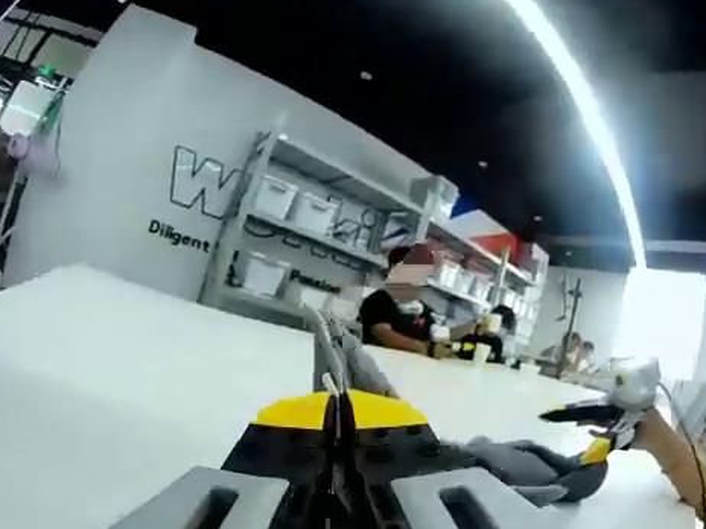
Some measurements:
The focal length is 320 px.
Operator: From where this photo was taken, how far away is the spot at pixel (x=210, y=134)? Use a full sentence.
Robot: The depth at the spot at pixel (x=210, y=134) is 2.35 m.
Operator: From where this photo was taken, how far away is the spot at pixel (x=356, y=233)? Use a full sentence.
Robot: The depth at the spot at pixel (x=356, y=233) is 3.25 m.
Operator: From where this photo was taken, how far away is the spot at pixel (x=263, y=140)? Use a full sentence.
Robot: The depth at the spot at pixel (x=263, y=140) is 2.46 m.
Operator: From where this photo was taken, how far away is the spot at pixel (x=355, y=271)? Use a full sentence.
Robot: The depth at the spot at pixel (x=355, y=271) is 3.26 m.
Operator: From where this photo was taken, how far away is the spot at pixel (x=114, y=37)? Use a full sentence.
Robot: The depth at the spot at pixel (x=114, y=37) is 1.58 m.
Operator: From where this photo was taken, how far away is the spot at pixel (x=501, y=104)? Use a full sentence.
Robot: The depth at the spot at pixel (x=501, y=104) is 2.34 m.
